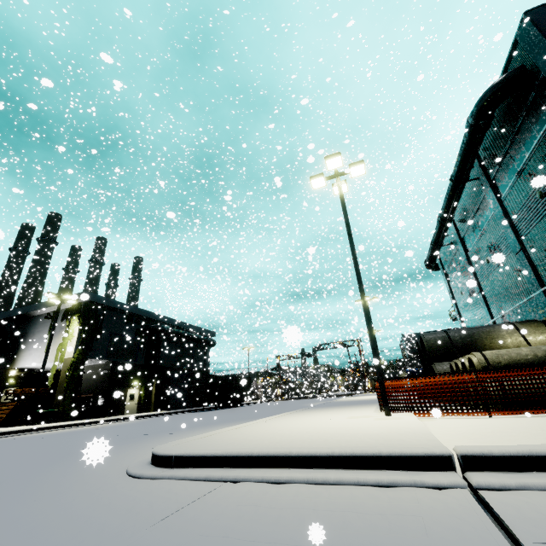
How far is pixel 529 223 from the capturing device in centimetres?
1468

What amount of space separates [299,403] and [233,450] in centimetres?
3125

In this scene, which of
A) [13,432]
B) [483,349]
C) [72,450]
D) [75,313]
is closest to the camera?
[72,450]

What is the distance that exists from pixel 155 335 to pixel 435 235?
32563 mm

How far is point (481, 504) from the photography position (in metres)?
3.11

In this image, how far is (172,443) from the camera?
5953 millimetres

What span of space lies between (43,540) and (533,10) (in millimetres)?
20841

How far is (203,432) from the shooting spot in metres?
10.4

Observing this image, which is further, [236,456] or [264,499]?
[236,456]

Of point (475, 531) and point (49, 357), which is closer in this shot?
point (475, 531)

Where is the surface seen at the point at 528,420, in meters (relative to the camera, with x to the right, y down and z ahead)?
(6.26, 3.60, 6.69)

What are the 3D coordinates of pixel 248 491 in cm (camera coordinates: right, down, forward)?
(-30, 273, 341)

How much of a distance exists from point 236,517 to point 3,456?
9.56 metres

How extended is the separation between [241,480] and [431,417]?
7414 millimetres

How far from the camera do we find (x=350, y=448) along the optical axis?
3.97 m

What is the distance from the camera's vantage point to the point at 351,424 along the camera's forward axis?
7027mm

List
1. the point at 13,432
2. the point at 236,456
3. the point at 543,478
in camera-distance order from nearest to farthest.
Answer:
the point at 543,478
the point at 236,456
the point at 13,432

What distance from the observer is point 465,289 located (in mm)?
26234

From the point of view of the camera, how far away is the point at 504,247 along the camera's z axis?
17.7 metres

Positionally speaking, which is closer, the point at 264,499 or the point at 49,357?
the point at 264,499

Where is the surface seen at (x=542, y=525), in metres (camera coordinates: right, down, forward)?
(2.14, 2.00, 2.17)

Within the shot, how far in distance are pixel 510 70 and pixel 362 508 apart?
61.6ft

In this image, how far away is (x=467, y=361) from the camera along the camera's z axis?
33.3 ft
